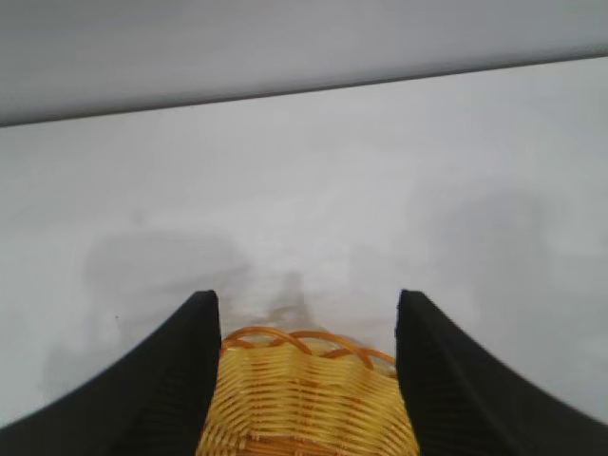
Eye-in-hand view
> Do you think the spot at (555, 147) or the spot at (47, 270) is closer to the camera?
The spot at (47, 270)
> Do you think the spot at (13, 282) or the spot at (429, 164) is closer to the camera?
The spot at (13, 282)
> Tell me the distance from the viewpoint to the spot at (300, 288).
277mm
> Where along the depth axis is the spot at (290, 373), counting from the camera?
260mm
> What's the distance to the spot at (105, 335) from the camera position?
257mm
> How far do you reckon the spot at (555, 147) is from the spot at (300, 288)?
196mm
